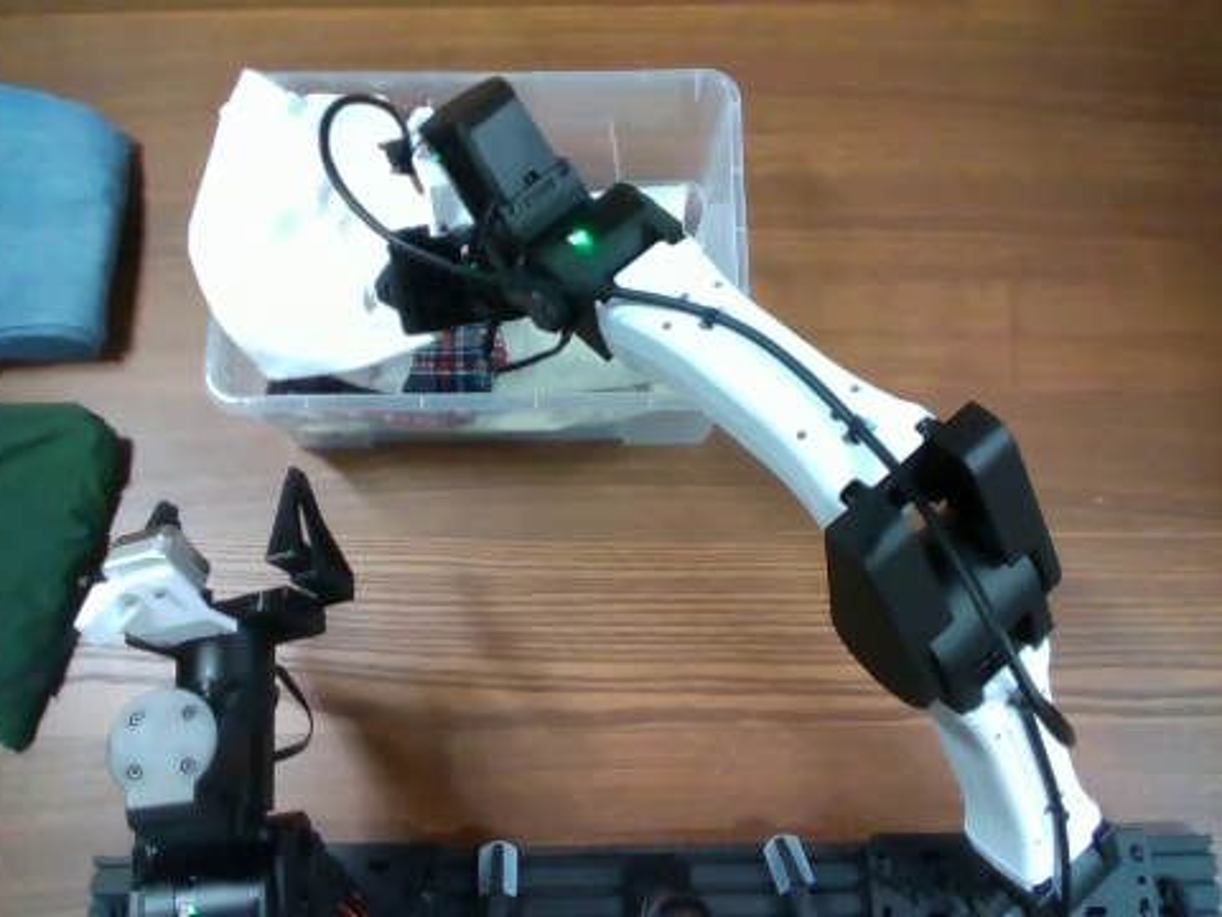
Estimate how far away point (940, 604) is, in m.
0.506
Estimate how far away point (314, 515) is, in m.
0.737
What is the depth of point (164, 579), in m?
0.761
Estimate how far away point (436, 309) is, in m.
0.737
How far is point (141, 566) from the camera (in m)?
0.728
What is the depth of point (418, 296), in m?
0.729
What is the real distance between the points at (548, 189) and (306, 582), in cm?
27.4
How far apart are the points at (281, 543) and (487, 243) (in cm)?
21.9
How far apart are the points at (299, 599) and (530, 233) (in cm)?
27.2
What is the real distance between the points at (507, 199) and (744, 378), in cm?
18.5
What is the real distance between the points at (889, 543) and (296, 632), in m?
0.399
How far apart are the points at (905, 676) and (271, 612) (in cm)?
36.6
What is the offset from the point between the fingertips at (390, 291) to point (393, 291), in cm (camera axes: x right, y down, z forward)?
0.5, 0.2, -1.5
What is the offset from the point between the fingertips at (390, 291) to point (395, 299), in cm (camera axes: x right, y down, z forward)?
0.7, 0.8, -1.8
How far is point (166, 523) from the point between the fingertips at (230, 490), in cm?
5.0
